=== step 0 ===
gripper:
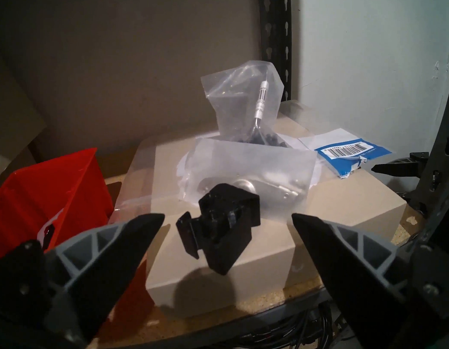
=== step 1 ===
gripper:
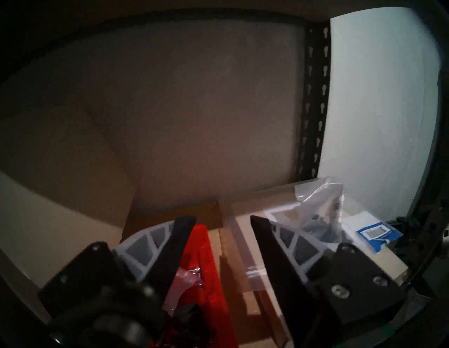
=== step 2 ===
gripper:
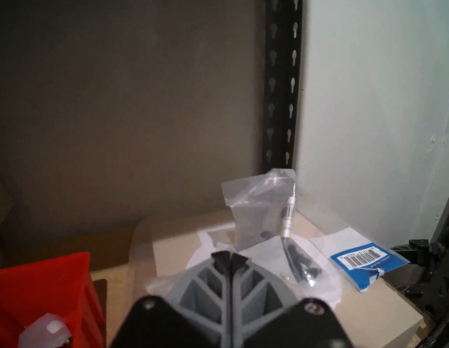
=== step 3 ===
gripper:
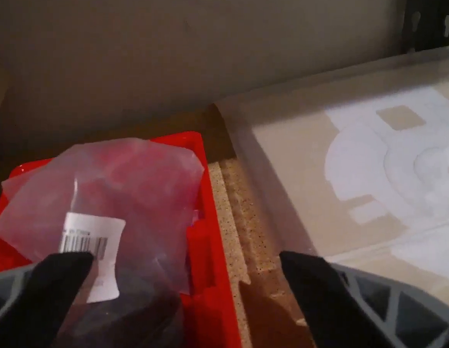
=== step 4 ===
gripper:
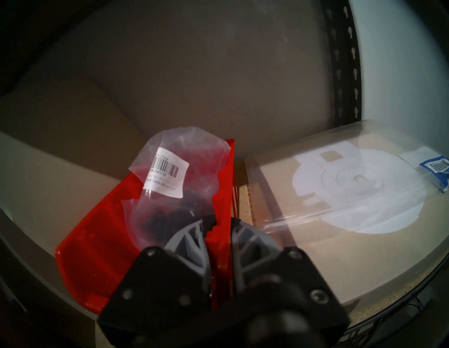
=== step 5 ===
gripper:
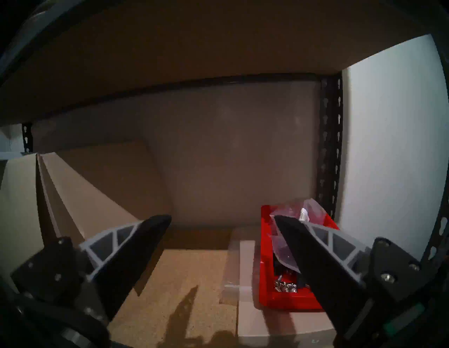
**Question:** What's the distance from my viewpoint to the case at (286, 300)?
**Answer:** 0.167 m

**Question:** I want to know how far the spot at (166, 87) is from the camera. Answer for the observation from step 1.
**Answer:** 0.287 m

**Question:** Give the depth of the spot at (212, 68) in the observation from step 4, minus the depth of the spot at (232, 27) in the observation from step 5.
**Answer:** 0.115 m

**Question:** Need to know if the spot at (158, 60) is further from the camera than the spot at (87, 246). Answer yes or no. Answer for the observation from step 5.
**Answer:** yes

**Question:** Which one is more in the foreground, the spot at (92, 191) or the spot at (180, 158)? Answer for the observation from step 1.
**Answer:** the spot at (92, 191)

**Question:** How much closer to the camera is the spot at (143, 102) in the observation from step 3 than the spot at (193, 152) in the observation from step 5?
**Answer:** 0.065 m

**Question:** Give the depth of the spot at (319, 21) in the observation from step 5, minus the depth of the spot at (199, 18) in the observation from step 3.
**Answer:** -0.178 m

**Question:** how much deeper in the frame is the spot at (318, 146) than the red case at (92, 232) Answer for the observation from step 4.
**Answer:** 0.123 m

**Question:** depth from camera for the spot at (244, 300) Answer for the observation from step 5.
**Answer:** 0.199 m

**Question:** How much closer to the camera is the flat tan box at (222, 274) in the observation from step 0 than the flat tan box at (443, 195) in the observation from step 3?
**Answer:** 0.065 m

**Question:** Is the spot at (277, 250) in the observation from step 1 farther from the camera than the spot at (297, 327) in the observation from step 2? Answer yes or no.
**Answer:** yes

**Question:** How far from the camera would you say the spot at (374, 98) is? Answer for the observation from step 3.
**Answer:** 0.255 m

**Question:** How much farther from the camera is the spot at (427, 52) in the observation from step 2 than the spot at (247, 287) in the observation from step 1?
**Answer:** 0.301 m

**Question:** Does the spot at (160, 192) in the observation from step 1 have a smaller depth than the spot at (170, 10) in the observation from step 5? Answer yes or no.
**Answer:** no

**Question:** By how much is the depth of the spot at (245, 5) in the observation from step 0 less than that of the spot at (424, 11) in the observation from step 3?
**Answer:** 0.054 m

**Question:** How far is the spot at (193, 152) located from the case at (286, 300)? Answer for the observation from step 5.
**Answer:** 0.348 m

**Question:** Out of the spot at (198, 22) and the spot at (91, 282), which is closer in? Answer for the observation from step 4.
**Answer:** the spot at (91, 282)

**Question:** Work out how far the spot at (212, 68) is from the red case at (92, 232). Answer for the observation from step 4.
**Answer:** 0.293 m

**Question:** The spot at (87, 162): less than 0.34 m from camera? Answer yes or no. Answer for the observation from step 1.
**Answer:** yes

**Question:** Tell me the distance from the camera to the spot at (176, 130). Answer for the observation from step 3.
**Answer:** 0.338 m

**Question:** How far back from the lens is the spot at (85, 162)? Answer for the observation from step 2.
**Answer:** 0.311 m

